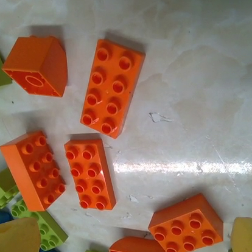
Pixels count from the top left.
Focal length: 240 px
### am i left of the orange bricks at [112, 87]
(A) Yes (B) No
B

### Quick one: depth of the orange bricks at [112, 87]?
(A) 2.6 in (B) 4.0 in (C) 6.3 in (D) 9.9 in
C

